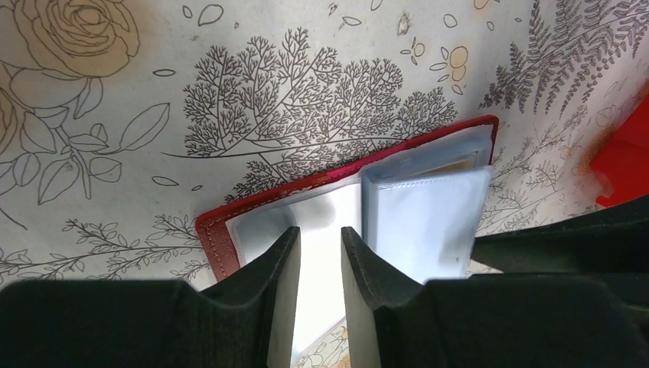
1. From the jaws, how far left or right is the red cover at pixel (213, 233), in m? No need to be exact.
0.04 m to the left
